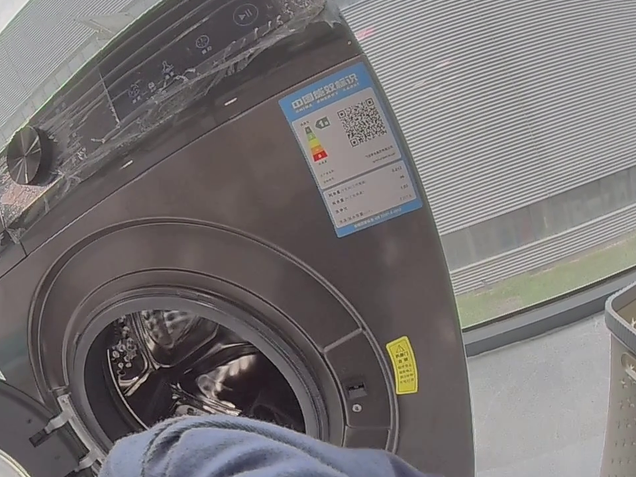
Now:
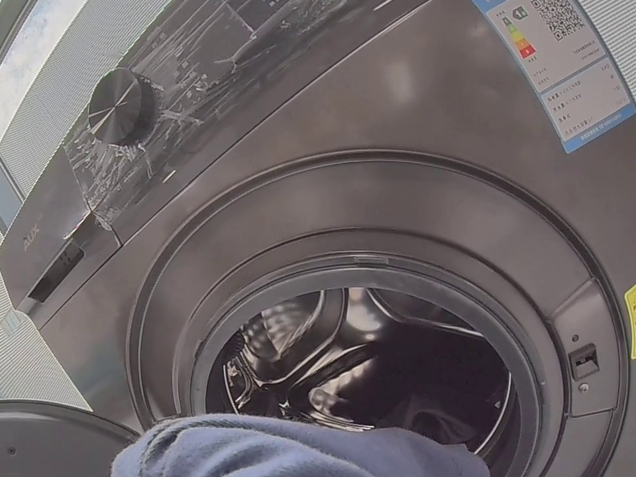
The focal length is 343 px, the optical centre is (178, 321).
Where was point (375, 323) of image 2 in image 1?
hidden
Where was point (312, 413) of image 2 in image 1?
[199, 396]
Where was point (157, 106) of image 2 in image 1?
[55, 159]
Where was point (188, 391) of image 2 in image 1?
[72, 373]
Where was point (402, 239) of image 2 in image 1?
[213, 283]
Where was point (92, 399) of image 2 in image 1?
[7, 372]
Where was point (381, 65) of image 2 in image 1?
[202, 160]
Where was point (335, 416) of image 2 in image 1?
[221, 401]
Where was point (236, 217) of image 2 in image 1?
[104, 251]
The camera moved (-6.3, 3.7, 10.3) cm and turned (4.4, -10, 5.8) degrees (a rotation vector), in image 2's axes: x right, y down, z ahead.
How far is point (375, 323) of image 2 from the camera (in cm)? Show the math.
Same point in image 1: hidden, so can't triangulate
Estimated depth: about 48.0 cm
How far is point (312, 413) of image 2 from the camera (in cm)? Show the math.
Same point in image 1: (199, 396)
Lens distortion: too large to triangulate
Estimated depth: about 62.5 cm
